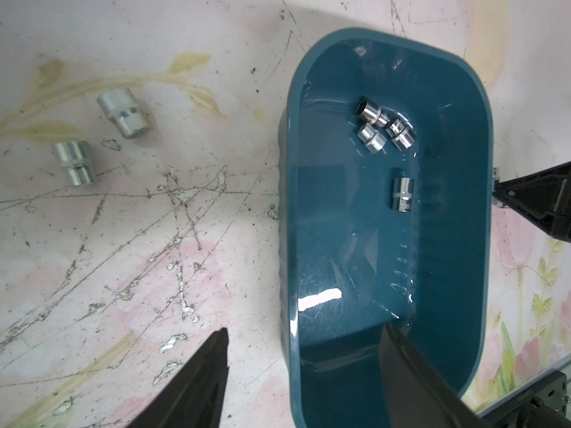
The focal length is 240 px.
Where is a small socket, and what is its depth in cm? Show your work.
Location: (119, 104)
Edge pixels: (111, 121), (138, 104)
Size in pixels = √((138 − 111)² + (121 − 104)²) = 32 px
Real size ≈ 1.8 cm
Depth = focal length × real size ÷ size in pixels = 240 × 1.8 ÷ 32 = 13.5 cm
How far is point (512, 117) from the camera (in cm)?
30.0
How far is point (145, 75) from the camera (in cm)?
15.4
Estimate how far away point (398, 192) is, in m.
0.221
